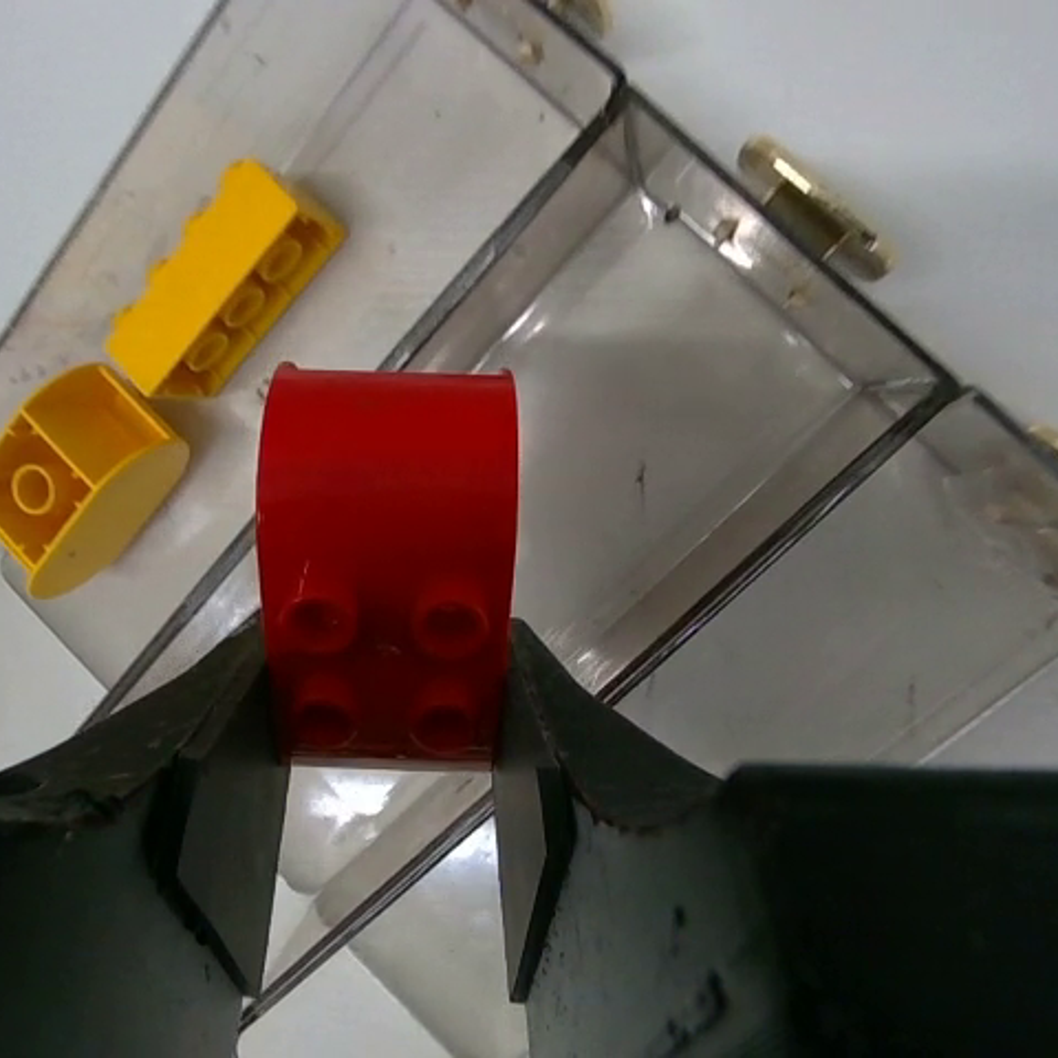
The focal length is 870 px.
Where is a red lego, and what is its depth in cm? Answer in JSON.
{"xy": [389, 508], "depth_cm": 11.2}
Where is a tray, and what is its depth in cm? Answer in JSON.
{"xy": [605, 137], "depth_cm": 16.4}
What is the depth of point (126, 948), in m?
0.066
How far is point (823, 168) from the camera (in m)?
0.205
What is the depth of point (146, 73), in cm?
24.8
